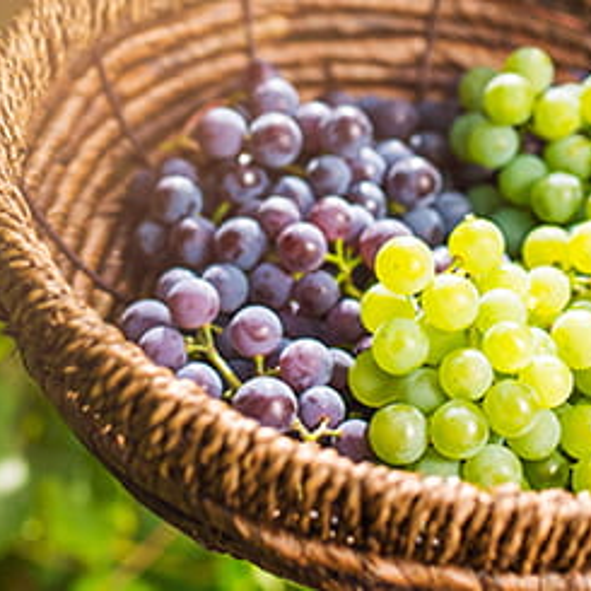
the grape cluster at (x=565, y=309) camera distance ... 0.535 metres
the purple grape bunch observed depth ... 0.507 metres
distance from the grape cluster at (x=565, y=309) to the purple grape bunch at (x=283, y=247) ... 0.106 metres
